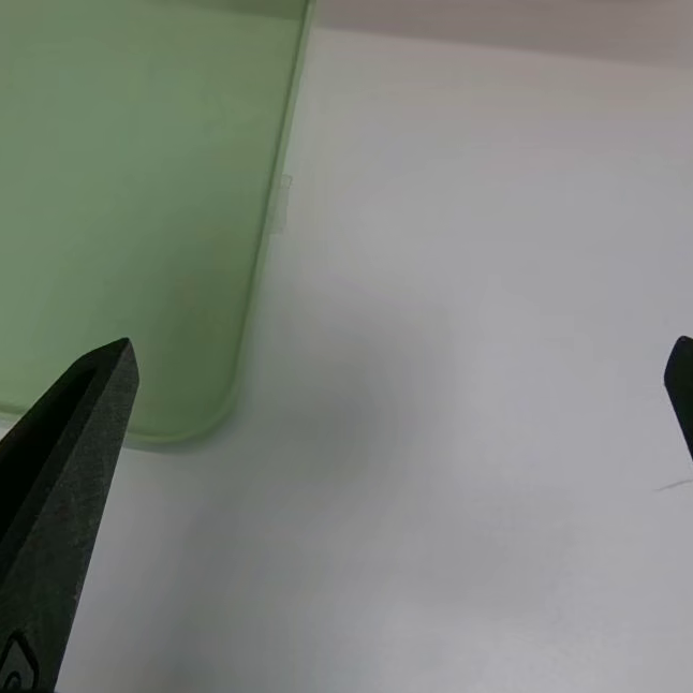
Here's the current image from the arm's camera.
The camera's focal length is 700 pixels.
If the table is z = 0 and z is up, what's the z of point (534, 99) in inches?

0.0

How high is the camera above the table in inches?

12.2

